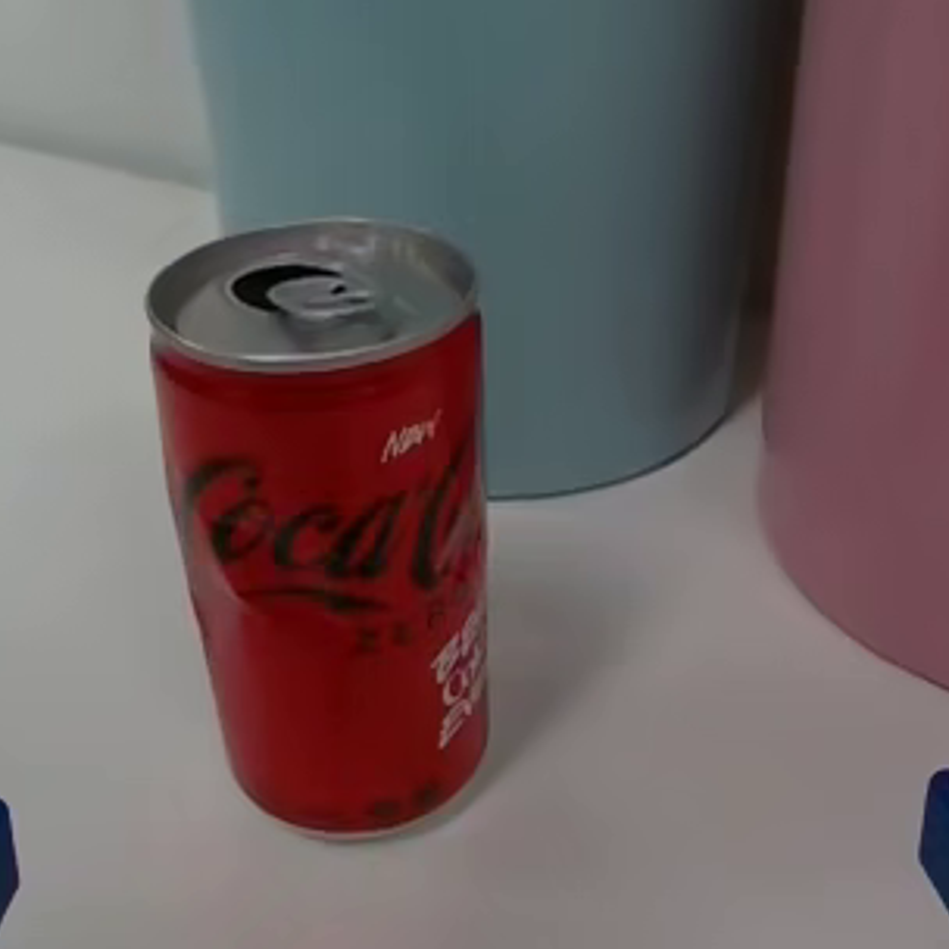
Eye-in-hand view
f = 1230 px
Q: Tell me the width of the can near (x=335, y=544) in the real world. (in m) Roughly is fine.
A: Roughly 0.05 m
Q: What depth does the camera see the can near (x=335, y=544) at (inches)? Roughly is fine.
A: Roughly 7 in
